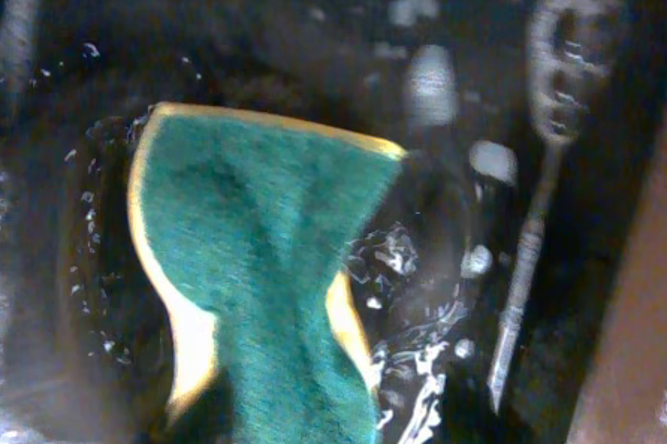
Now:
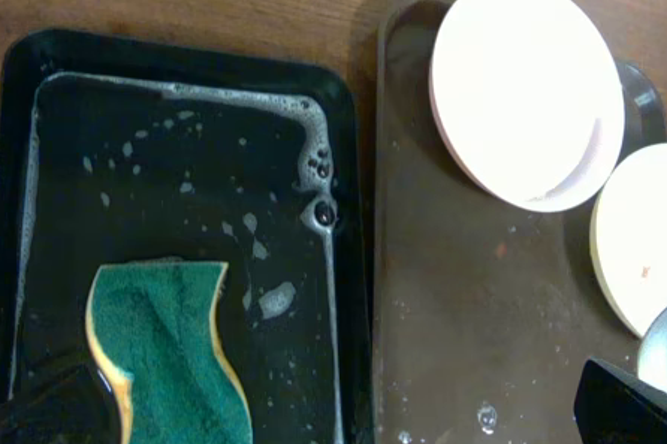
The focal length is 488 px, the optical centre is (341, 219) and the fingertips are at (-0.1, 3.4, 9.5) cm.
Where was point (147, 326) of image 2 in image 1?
[240, 245]
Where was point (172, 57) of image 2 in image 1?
out of view
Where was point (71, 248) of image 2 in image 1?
[106, 51]
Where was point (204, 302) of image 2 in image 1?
[345, 223]
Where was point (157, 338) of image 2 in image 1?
[256, 267]
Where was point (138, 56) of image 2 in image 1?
out of view
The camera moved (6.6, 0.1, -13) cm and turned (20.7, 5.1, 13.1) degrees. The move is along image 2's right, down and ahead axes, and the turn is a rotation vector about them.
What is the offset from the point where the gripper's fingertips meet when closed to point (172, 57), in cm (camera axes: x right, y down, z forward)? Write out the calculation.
In image 1: out of view, so can't triangulate
Depth by eye ≈ 29.2 cm
Right of the camera = (x − centre x) × depth ÷ focal length = (172 − 341) × 29.2 ÷ 488 = -10.1 cm
Down from the camera = (y − centre y) × depth ÷ focal length = (57 − 219) × 29.2 ÷ 488 = -9.7 cm
Offset = (right, down, depth) − fingertips = (-10.1, -9.7, 29.2) − (-0.1, 3.4, 9.5) = (-10.0, -13.1, 19.7) cm
If I closed now, would that point be between the fingertips? no
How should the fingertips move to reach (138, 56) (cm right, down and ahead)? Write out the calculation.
In image 1: out of view, so can't triangulate
Depth by eye ≈ 28.7 cm
Right of the camera ≈ -12.1 cm
Down from the camera ≈ -9.7 cm
Offset = (right, down, depth) − fingertips = (-12.1, -9.7, 28.7) − (-0.1, 3.4, 9.5) = (-12.0, -13.1, 19.2) cm
If I closed now, would that point be between the fingertips? no
